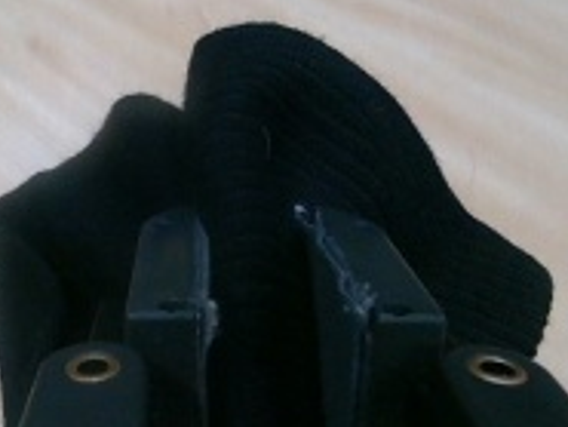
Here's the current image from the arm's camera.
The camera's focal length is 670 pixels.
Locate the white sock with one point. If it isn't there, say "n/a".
n/a
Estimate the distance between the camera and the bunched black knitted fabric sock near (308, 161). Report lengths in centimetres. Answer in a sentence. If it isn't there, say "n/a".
The bunched black knitted fabric sock near (308, 161) sits about 10.4 centimetres away.
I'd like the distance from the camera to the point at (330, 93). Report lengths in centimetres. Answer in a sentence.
I'd estimate 10.9 centimetres.
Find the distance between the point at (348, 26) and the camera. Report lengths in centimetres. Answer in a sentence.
The camera is 30.6 centimetres from the point at (348, 26).
